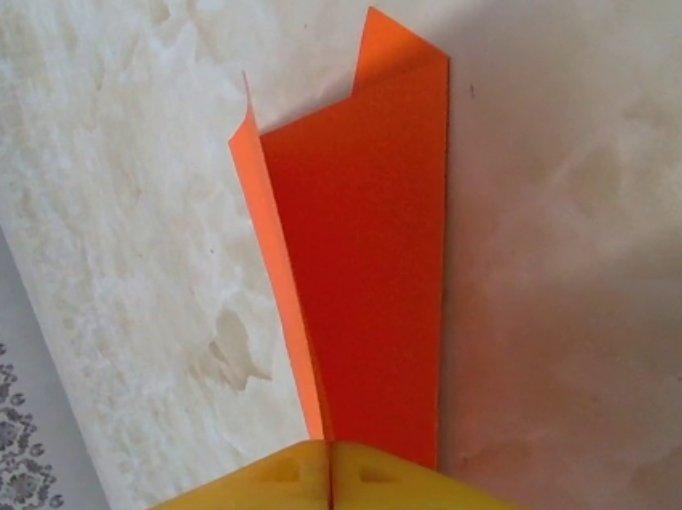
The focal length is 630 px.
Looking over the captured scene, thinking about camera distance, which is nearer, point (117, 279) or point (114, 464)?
point (117, 279)

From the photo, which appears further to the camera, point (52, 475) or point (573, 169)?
point (52, 475)

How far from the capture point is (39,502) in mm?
667

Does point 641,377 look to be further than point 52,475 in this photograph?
No

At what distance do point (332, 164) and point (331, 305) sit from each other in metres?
0.03

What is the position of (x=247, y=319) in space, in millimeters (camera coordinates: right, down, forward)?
(-29, 20, 196)

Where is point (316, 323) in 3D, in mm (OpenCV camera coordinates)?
(-5, 14, 134)

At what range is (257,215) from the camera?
165 mm

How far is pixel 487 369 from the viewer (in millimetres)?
115

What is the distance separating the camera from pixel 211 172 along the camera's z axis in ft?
0.60

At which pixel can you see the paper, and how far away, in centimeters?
[363, 262], 12.2 centimeters

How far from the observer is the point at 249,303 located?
0.19 meters

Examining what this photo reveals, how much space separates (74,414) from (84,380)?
0.497 ft

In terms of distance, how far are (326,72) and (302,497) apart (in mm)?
81

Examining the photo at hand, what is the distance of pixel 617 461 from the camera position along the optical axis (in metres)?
0.10

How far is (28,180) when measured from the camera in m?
0.43

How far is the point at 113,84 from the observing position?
0.23 meters

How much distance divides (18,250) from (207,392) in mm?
445
